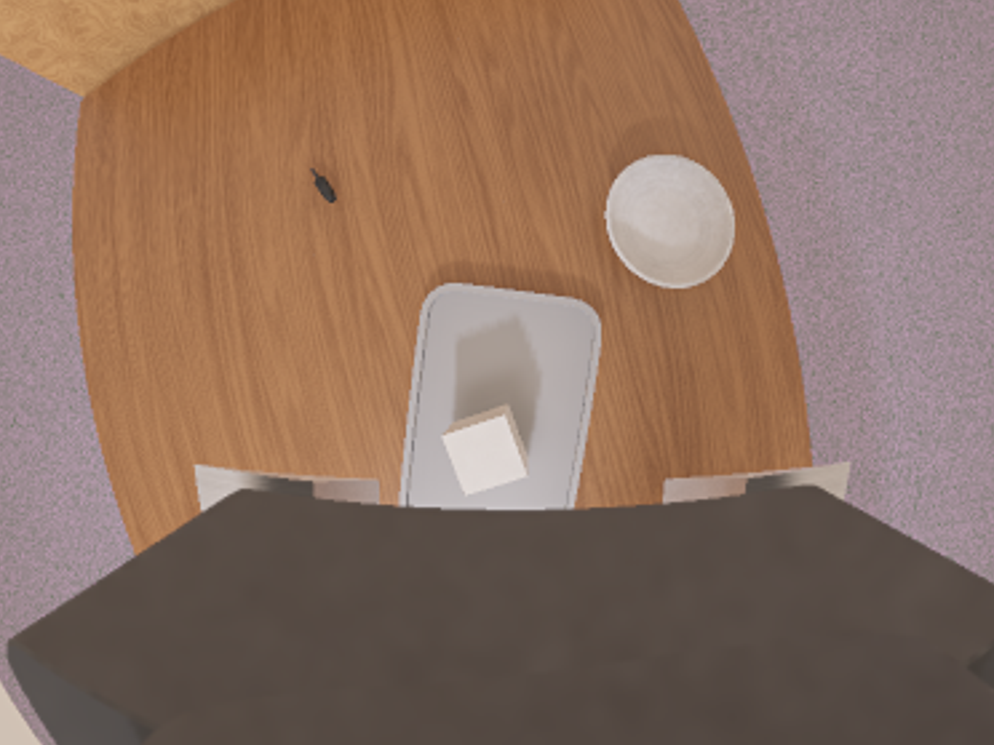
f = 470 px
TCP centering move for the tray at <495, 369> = left: 1.1cm / up: 1.0cm
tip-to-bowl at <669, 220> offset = right: 12.2cm / up: 12.3cm / forward: 21.3cm
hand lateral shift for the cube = left: 1.6cm
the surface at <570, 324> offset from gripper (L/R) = right: 4.4cm
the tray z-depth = 34.3cm
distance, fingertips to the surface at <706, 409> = 26.3cm
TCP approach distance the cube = 17.4cm
